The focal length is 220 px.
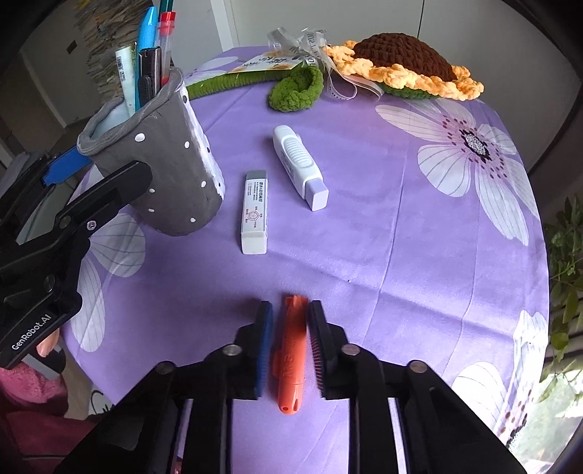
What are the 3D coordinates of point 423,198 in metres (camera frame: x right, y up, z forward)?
(0.107, 0.041, 0.155)

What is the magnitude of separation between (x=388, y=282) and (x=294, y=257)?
6.2 centimetres

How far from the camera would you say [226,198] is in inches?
6.46

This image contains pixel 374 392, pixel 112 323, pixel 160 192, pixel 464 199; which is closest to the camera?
pixel 374 392

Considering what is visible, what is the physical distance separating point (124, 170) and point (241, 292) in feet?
0.317

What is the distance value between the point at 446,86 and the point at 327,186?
167mm

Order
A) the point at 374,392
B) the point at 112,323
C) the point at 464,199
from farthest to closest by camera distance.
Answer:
the point at 464,199
the point at 112,323
the point at 374,392

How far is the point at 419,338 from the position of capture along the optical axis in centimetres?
11.5

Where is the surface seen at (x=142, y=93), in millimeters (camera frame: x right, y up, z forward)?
(-71, 75, 71)

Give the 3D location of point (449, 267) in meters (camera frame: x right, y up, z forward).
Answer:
(0.114, -0.013, 0.131)

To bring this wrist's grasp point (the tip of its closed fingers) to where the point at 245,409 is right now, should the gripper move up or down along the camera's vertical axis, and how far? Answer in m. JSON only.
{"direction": "down", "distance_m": 0.058}

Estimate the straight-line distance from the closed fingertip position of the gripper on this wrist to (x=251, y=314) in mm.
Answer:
24

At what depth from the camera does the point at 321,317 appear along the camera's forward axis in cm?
10.4

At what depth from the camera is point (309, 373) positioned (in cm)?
11.4

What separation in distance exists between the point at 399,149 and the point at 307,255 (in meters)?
0.138

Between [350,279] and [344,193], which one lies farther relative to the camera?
[344,193]

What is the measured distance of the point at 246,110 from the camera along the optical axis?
0.696 ft

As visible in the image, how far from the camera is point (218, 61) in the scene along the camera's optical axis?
310 mm

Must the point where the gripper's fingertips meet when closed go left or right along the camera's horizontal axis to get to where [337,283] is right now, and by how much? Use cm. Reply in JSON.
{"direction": "right", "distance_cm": 2.8}

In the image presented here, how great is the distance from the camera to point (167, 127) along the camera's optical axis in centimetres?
8.2

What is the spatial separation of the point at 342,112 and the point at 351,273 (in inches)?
6.87

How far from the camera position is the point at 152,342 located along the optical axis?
0.124 meters

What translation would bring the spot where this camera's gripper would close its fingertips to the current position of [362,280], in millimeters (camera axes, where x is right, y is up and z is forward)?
(44, 17, 4)

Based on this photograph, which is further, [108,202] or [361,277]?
[361,277]

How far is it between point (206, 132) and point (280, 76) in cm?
11.9

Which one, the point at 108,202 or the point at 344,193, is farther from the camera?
the point at 344,193

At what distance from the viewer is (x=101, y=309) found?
0.133 m
